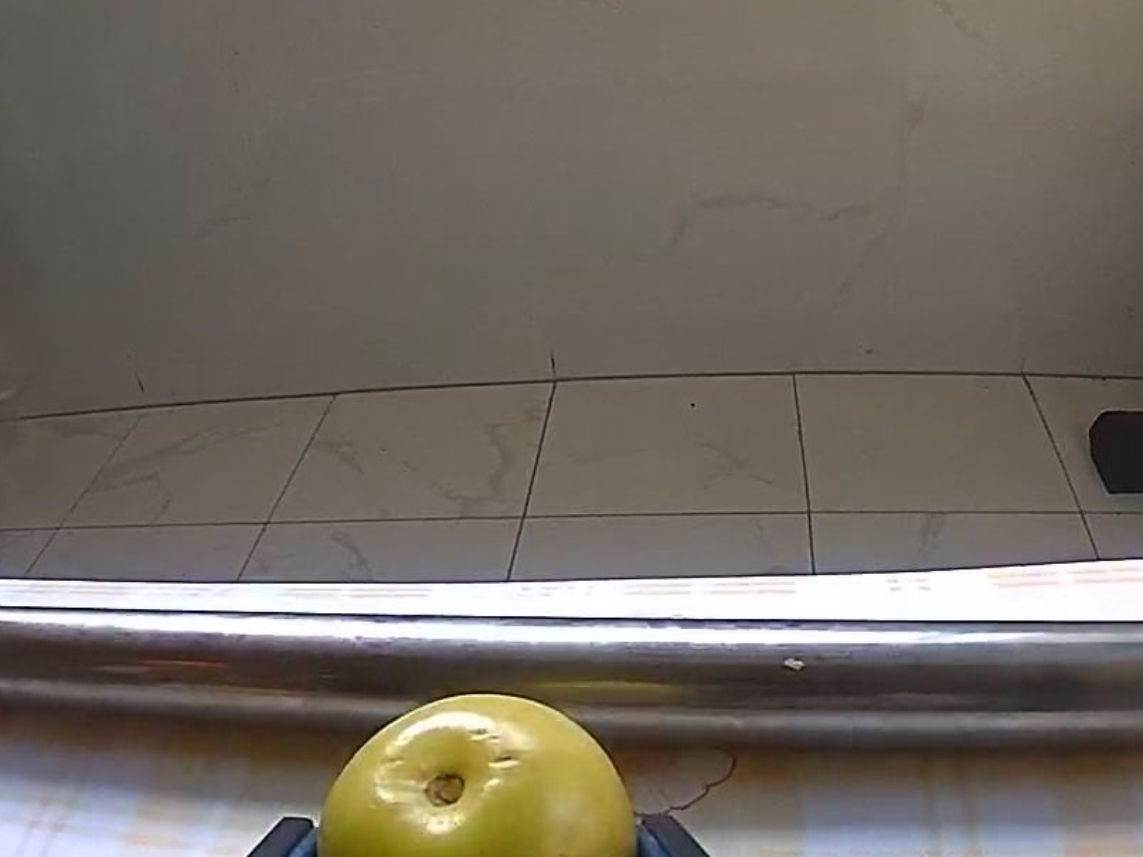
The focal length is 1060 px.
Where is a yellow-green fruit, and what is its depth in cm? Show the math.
Location: (480, 823)
Edges: (317, 853), (633, 853)
Span in pixels = 633 − 317 = 316 px
Actual span ≈ 3.9 cm
Depth = focal length × actual span ÷ span in pixels = 1060 × 3.9 ÷ 316 = 13.1 cm
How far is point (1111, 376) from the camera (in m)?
1.122
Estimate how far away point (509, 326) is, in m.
1.270
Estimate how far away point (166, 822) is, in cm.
23.9
